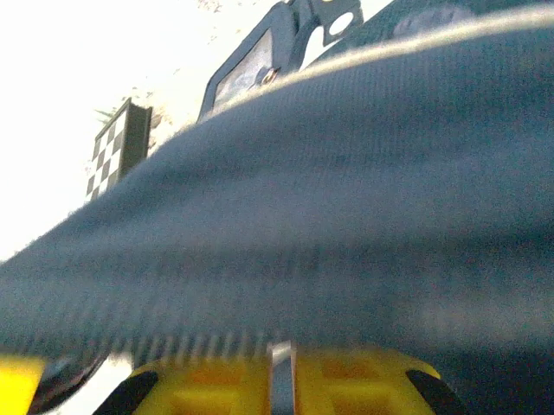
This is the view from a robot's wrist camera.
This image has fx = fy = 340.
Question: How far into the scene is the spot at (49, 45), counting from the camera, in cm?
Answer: About 58.2cm from the camera.

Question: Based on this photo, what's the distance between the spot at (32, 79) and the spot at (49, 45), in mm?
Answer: Just about 136mm.

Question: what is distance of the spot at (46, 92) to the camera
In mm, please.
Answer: Estimated at 708mm.

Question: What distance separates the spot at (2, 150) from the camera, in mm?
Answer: Depth: 641mm.

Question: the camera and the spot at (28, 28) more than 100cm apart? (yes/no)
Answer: No

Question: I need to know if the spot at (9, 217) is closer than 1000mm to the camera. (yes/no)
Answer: Yes

